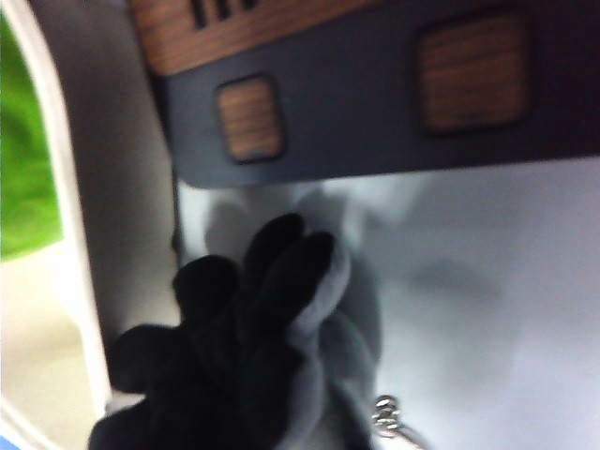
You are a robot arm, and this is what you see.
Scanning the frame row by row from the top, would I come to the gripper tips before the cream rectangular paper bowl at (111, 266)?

no

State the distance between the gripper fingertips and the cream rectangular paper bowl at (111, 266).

1.9 in

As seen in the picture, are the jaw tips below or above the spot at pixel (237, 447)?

above

